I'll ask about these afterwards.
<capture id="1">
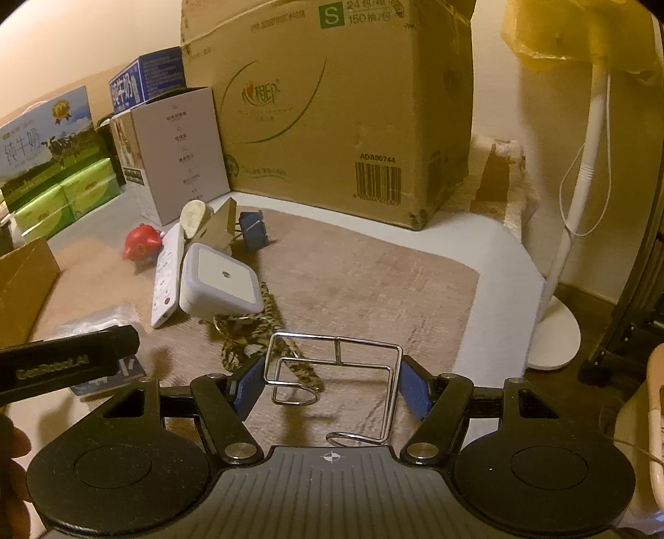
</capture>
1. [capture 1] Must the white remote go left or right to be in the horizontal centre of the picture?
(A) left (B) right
B
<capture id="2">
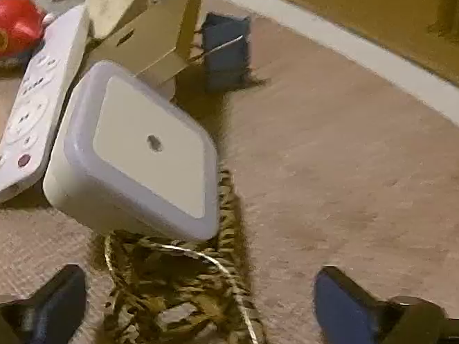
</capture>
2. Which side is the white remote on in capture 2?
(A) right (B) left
B
